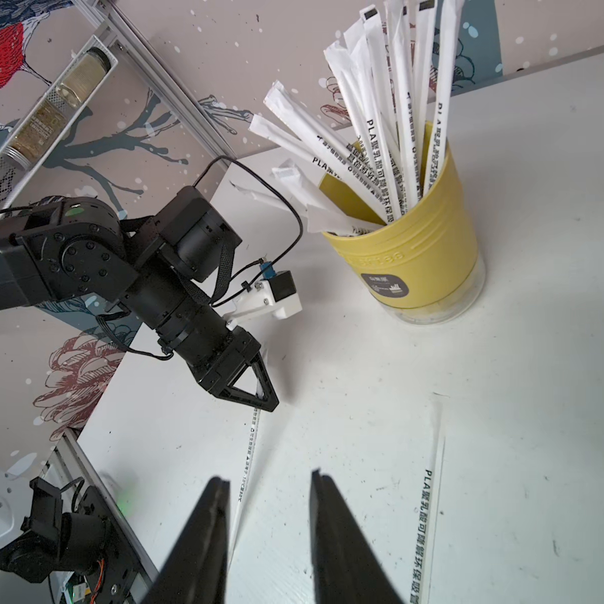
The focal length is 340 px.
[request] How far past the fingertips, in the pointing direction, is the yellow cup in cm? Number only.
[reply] 20
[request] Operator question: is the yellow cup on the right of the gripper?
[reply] yes
